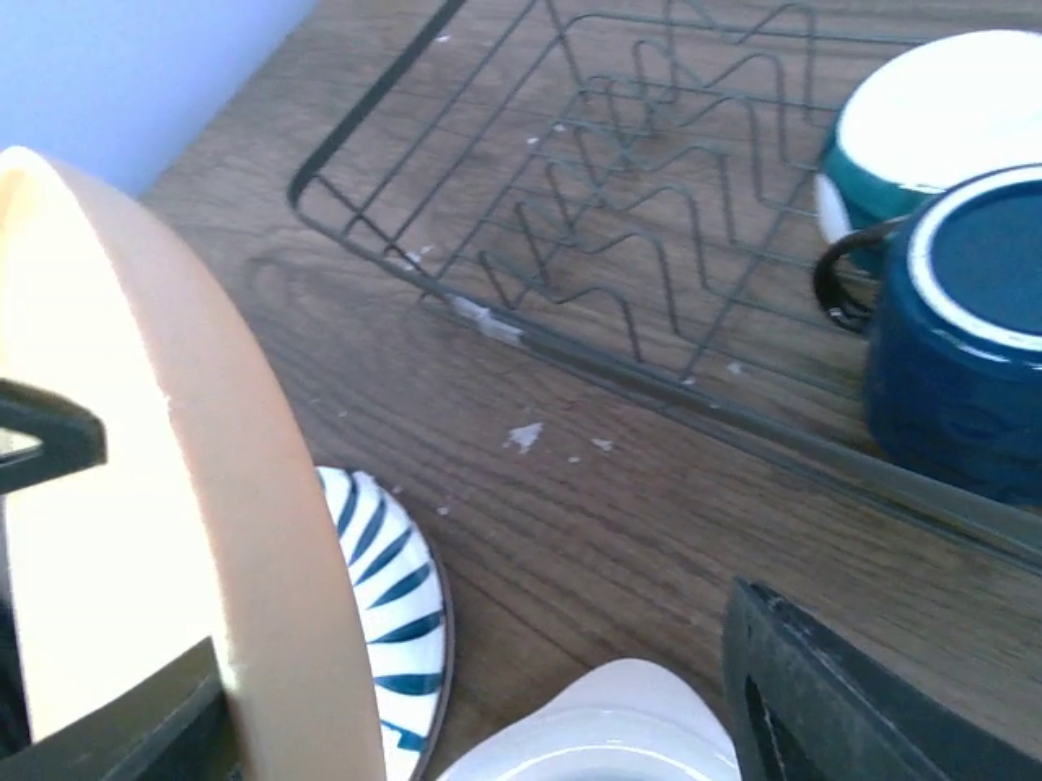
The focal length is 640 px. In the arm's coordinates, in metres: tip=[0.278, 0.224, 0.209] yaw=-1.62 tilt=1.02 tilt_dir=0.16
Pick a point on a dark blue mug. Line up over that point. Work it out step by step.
Dark blue mug: at (953, 324)
Where the gripper would land: (675, 709)
Gap right in the picture ≈ 0.102 m
Gap up in the picture ≈ 0.091 m
Picture right, in the arm's axes = (cos(yaw), sin(yaw)) = (cos(-1.62), sin(-1.62)) = (-0.049, -0.999)
Picture up, in the arm's axes = (-sin(yaw), cos(yaw)) = (0.999, -0.049)
Move = gap right * picture right + gap up * picture up = 0.102 * (-0.049, -0.999) + 0.091 * (0.999, -0.049) = (0.086, -0.106) m
Target = tip + move = (0.278, 0.224) + (0.086, -0.106) = (0.364, 0.118) m
Length of the move = sqrt(0.086^2 + (-0.106)^2) = 0.136 m
Already lined up (within 0.02 m)? 0.136 >= 0.02, so no
